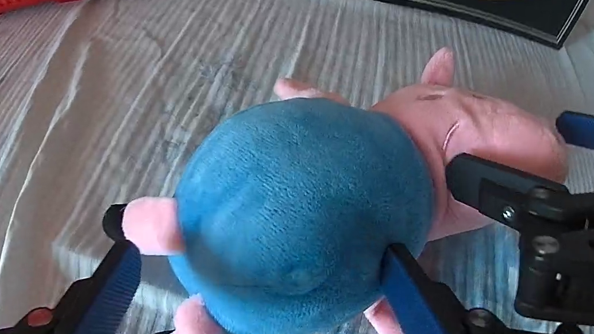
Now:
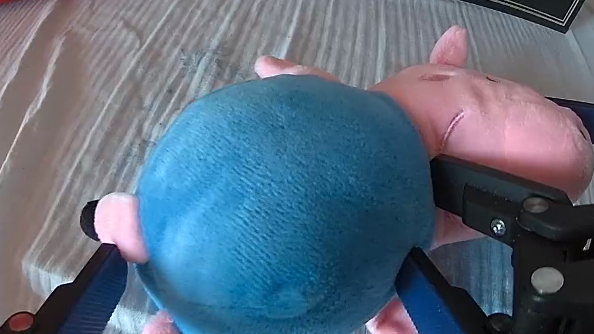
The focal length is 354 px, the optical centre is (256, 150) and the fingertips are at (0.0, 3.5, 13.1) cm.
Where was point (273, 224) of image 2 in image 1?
[287, 220]
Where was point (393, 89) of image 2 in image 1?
[391, 108]
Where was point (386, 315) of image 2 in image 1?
[380, 303]
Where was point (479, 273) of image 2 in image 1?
[464, 269]
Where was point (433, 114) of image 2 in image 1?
[430, 126]
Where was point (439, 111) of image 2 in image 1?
[435, 123]
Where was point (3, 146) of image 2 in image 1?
[34, 141]
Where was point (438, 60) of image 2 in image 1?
[428, 80]
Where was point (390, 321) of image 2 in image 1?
[383, 309]
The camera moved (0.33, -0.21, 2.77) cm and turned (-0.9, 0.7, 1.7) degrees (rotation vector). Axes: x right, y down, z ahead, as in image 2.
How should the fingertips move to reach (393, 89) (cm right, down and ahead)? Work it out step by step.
Match in image 1: (391, 108)
Lens distortion: too large to triangulate
Depth ≈ 12.3 cm
Right of the camera ≈ 5.1 cm
Down from the camera ≈ -2.3 cm
From the fingertips = (right, down, depth) - fingertips = (5.1, -2.3, 12.3) - (0.0, 3.5, 13.1) = (5.1, -5.8, -0.8) cm
Between the fingers? no
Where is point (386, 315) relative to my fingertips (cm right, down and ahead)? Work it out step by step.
Match in image 1: (380, 303)
Lens distortion: too large to triangulate
Depth ≈ 12.5 cm
Right of the camera ≈ 5.3 cm
Down from the camera ≈ 6.7 cm
From the fingertips = (right, down, depth) - fingertips = (5.3, 6.7, 12.5) - (0.0, 3.5, 13.1) = (5.3, 3.2, -0.6) cm
Between the fingers? no
